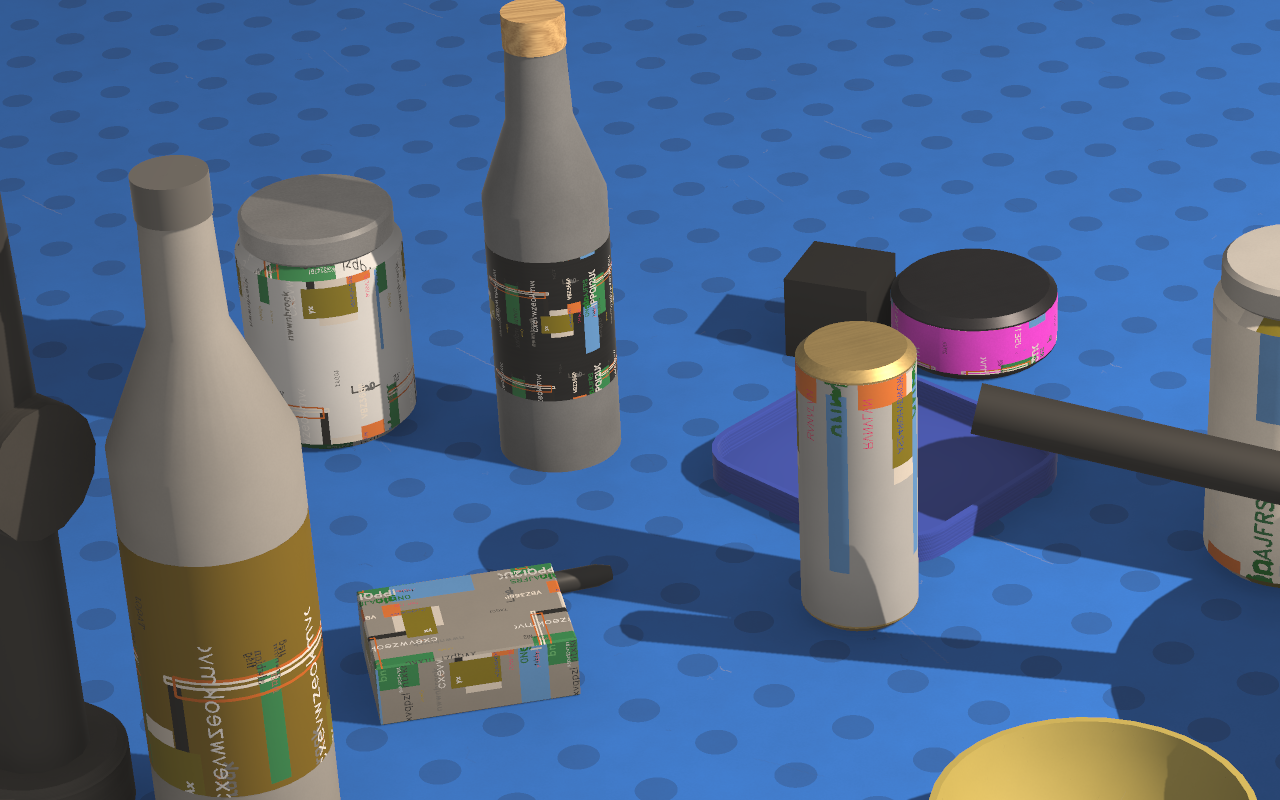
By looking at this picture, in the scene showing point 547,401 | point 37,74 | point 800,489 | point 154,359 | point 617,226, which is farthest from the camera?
point 37,74

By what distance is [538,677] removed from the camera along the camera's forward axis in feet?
4.85

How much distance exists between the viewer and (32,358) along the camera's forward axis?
177.9 cm

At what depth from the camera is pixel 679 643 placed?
151.8 cm

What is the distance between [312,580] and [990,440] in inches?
16.94

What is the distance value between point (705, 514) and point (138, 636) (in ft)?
1.16

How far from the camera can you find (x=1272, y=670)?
1479 millimetres

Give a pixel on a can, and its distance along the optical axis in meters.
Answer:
(976, 312), 1.702 meters

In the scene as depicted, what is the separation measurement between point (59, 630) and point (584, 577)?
0.911ft

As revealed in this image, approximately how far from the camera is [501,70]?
207.3cm

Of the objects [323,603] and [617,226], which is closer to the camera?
[323,603]

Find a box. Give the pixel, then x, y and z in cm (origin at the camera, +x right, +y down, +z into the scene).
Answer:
[468, 643], at (-7.4, 10.6, 147.2)

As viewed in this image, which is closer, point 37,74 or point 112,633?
point 112,633

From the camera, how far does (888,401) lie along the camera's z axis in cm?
146.0

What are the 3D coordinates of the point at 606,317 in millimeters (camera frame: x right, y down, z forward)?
(-16, -40, 1629)

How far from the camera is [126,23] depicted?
7.099ft

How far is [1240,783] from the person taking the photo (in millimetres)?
1342

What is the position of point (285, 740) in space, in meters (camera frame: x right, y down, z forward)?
(-0.142, 0.137, 1.361)

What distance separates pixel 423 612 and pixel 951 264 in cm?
39.6
